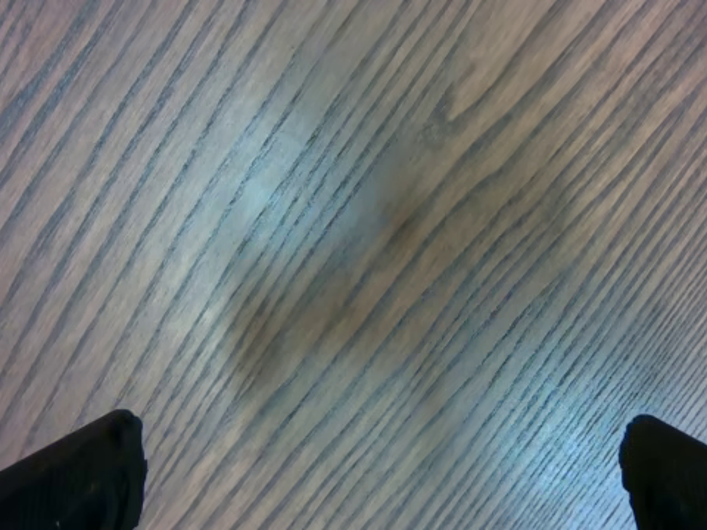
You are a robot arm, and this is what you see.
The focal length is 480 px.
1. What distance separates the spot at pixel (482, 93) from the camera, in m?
It's 0.160m away.
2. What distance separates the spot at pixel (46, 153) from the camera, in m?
It's 0.170m away.
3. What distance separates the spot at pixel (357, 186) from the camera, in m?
It's 0.166m away.
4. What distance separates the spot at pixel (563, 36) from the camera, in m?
It's 0.157m away.
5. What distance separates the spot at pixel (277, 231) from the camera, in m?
It's 0.170m away.
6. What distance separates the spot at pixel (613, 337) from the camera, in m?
It's 0.169m away.
